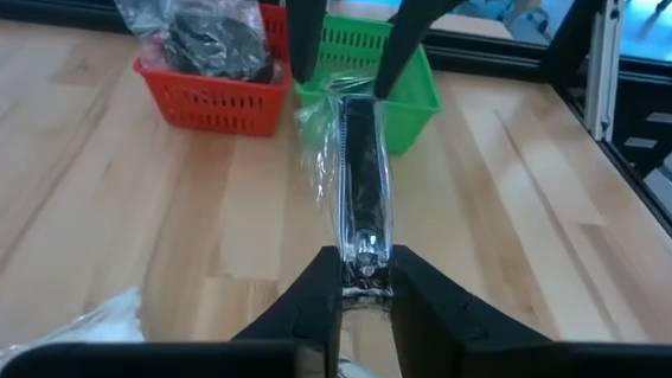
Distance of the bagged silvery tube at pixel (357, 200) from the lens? 108 mm.
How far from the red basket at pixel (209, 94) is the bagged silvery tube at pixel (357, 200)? 221 mm.
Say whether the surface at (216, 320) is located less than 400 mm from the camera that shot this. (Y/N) Y.
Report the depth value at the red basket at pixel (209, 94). 289 mm.
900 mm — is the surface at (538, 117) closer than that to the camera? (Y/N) Y.
